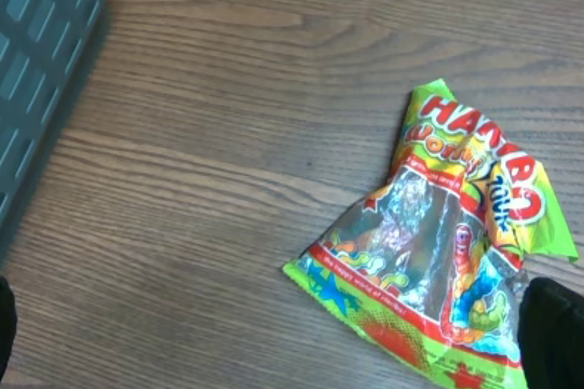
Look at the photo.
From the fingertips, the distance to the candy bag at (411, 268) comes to 19.4cm.
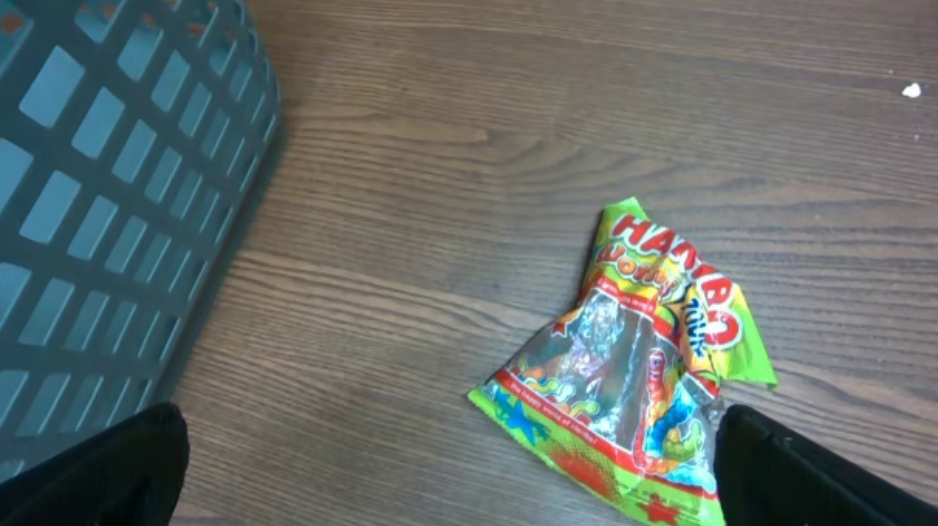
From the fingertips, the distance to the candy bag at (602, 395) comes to 19.4cm.
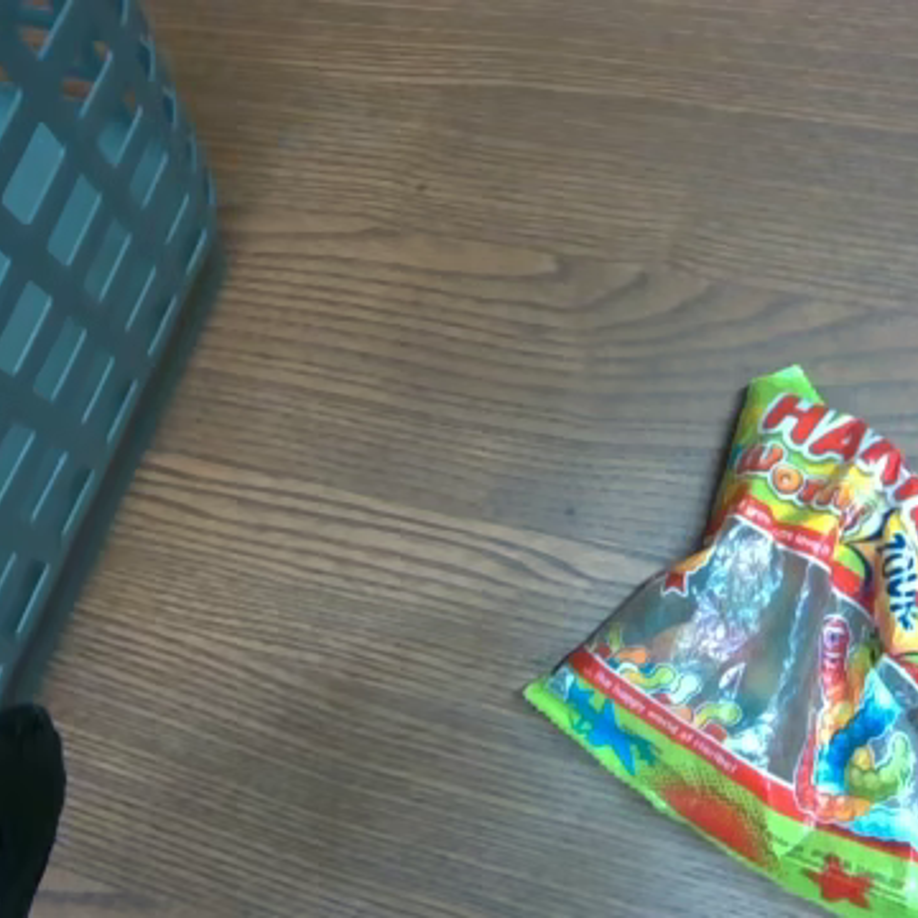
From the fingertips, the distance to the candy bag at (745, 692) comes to 19.4cm.
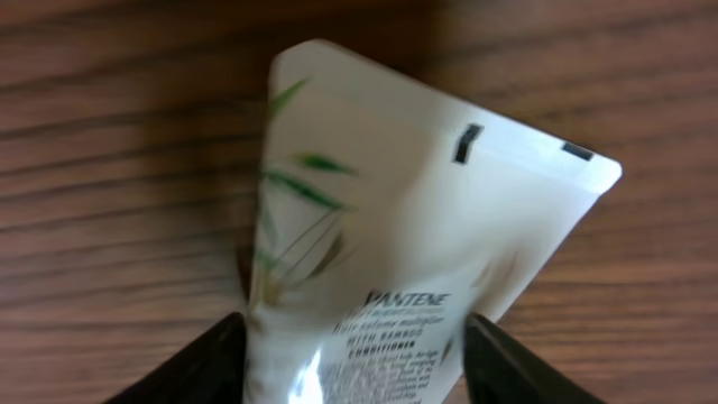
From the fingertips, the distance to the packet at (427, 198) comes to 4.2cm.
